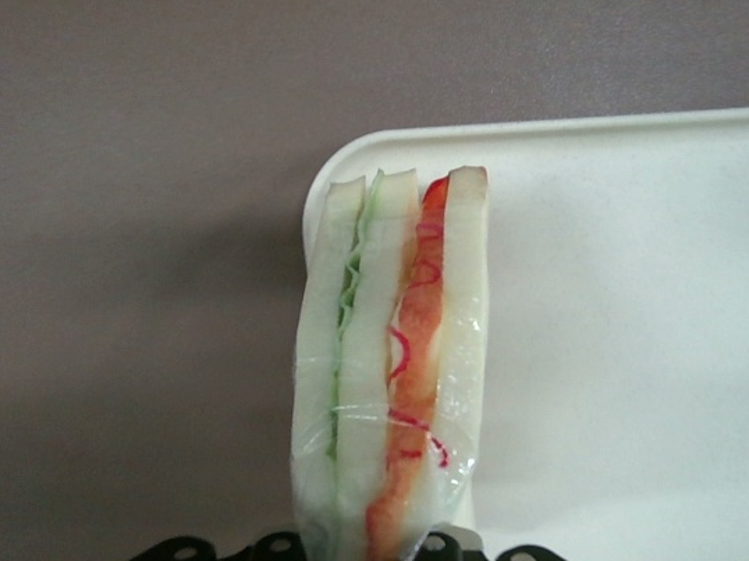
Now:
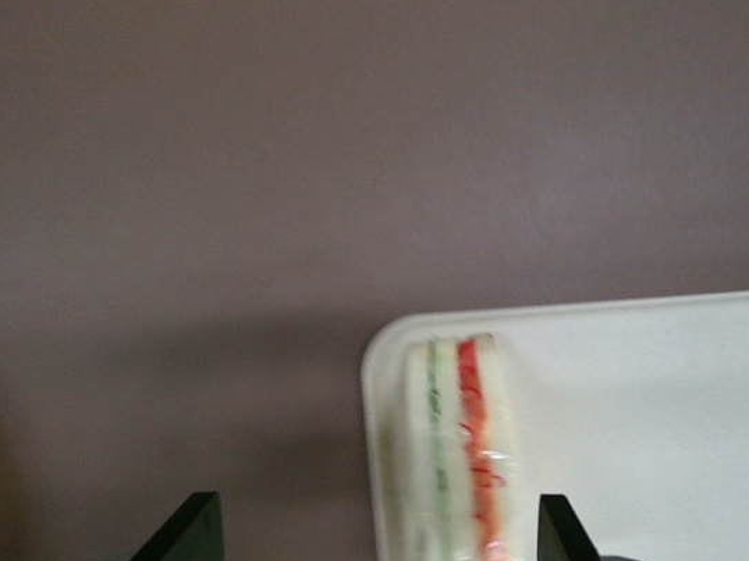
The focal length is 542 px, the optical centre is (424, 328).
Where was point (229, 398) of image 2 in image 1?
[113, 262]
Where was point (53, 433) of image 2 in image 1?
out of view
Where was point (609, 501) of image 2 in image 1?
[666, 431]
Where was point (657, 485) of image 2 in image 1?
[743, 411]
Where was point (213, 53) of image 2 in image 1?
out of view
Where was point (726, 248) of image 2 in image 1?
out of view
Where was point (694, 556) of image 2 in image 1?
out of view
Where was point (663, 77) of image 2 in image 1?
out of view
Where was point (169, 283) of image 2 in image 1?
[3, 77]
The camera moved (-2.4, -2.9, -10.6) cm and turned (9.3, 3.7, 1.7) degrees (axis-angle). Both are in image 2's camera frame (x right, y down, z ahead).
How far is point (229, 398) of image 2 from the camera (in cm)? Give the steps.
Same point in image 1: (113, 262)
Lens distortion: small
Without the rotation = (113, 262) rotated by (-9.3, -3.7, -1.7) degrees = (66, 360)
Parallax in x = 66 − 229 = -163 px
Pixels from centre = 66 − 424 = -358 px
Depth = (focal length × move right − pixels from centre × move ahead) ÷ parallax = (542 × (-2.4) − (-358) × (-10.6)) ÷ (-163) = (-1300.8 − 3794.8) ÷ (-163) = -5095.6 ÷ (-163) = 31.3 cm
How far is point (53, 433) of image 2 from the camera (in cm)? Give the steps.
Same point in image 1: out of view, so can't triangulate
Estimated depth ≈ 31.2 cm
